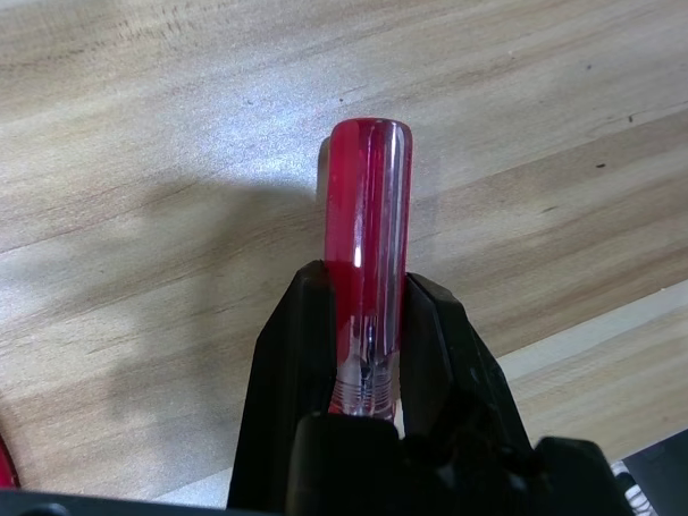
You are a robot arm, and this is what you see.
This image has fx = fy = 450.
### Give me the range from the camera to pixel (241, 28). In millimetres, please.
123 mm

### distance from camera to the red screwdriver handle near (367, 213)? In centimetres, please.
10.8 cm

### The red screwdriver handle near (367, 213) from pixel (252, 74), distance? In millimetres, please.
53 mm

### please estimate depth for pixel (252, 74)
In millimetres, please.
124 mm

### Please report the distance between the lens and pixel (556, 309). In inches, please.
5.5 in

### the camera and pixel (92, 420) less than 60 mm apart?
no

